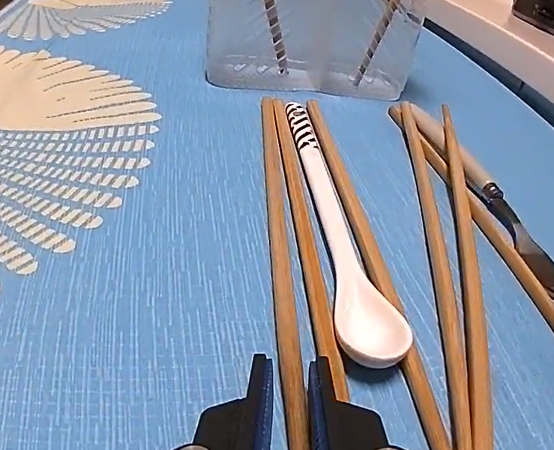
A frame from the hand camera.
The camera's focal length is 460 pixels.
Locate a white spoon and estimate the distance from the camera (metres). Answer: <351, 277>, 0.156m
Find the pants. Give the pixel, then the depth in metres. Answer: I can't tell, because I don't see any pants.
